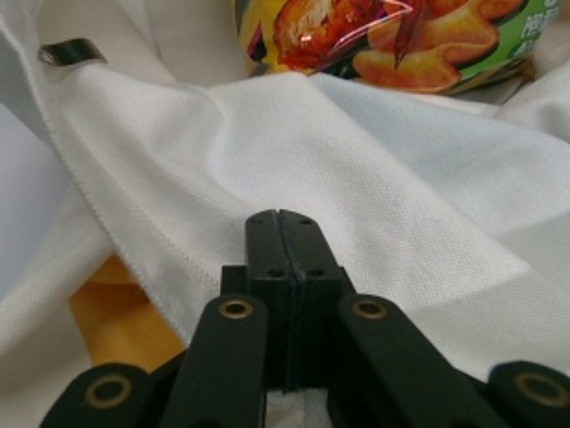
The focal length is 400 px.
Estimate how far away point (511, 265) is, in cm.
9.1
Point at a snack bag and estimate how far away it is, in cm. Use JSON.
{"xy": [443, 47], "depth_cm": 14.8}
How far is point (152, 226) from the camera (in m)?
0.103
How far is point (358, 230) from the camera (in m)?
0.098
